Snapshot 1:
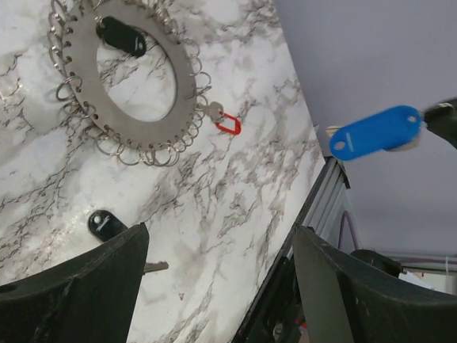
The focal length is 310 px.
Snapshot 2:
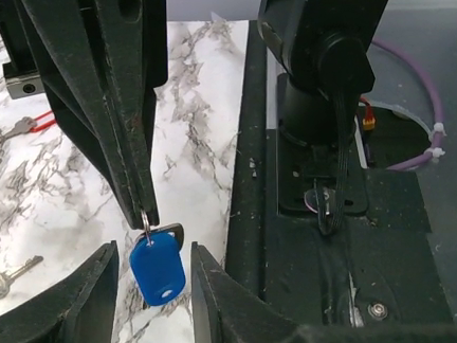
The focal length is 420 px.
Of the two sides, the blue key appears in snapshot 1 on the right.
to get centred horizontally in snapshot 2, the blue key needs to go right.
